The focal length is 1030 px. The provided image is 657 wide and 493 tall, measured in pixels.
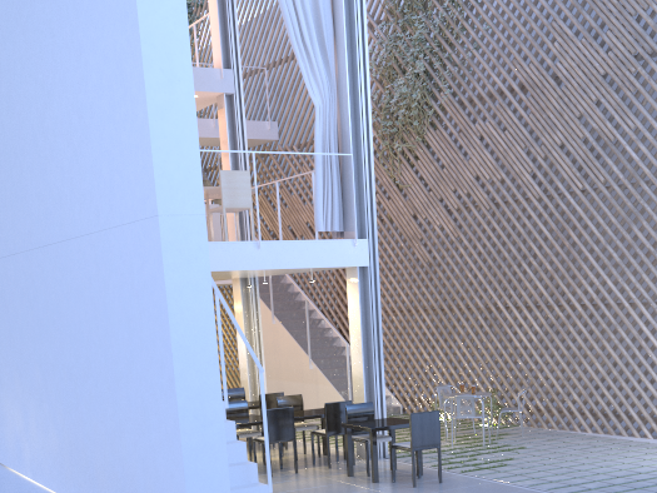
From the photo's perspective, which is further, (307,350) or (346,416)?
(307,350)

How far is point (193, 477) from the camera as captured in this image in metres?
4.14

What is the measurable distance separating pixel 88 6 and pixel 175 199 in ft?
3.23

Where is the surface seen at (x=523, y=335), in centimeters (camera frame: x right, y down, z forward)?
(150, 67, 801)

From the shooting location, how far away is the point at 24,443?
6.73 metres

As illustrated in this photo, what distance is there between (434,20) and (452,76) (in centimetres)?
42

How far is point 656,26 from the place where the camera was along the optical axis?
7098 mm

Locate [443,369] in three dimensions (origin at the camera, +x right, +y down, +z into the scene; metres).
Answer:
(0.97, 1.01, 8.78)

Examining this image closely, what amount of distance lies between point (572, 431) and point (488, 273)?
4.77 ft

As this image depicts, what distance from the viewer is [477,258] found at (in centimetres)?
845

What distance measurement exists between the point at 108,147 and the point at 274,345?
5.49m

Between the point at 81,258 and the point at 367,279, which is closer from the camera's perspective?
the point at 81,258

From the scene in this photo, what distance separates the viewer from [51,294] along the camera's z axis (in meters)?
5.71

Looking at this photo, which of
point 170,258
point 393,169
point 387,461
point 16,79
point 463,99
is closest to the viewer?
point 170,258

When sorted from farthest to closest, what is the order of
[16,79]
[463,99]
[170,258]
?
[463,99]
[16,79]
[170,258]

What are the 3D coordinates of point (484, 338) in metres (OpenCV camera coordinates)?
(1.25, 0.72, 8.37)

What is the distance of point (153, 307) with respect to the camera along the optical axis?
4.30m

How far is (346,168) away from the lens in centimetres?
683

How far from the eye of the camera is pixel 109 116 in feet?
15.1

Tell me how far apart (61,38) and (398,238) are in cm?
461

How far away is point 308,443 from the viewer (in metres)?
7.65

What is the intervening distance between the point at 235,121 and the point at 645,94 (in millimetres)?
3039

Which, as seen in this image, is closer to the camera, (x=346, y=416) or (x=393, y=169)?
(x=346, y=416)
